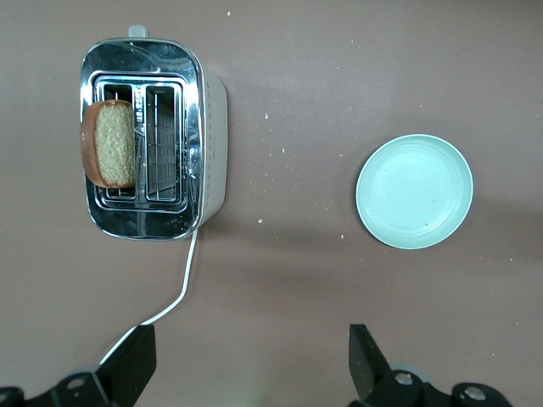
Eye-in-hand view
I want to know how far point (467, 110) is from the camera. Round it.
about 55 cm

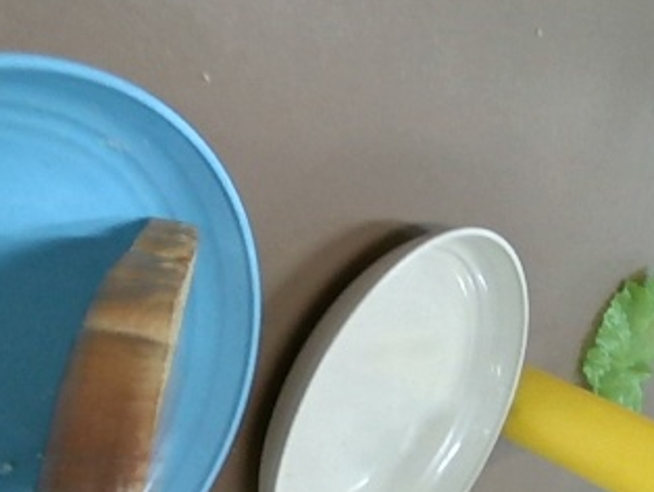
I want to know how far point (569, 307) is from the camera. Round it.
about 59 cm

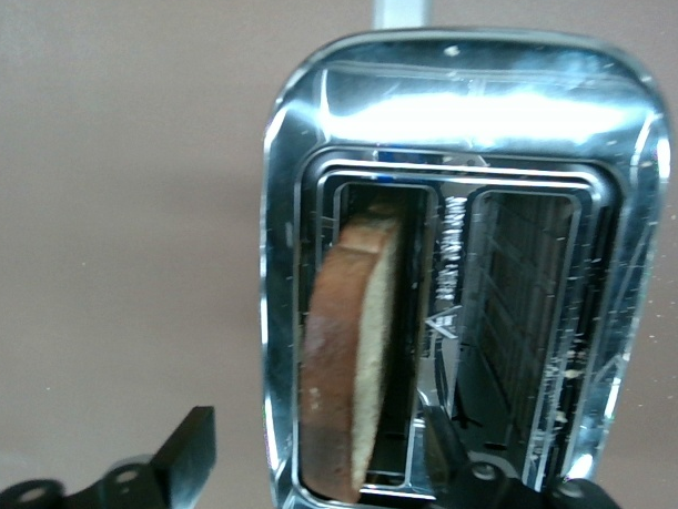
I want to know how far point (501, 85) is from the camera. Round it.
about 14 cm

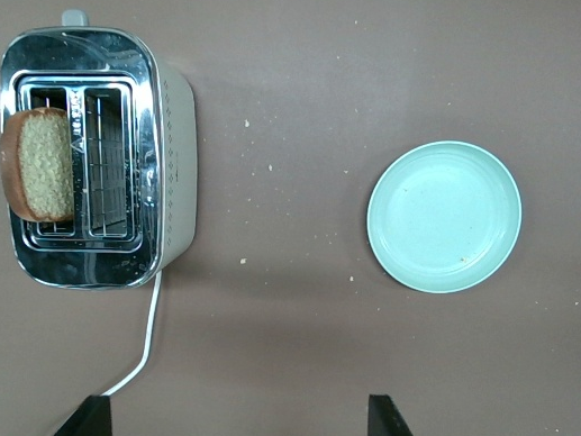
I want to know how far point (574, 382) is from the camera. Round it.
about 62 cm

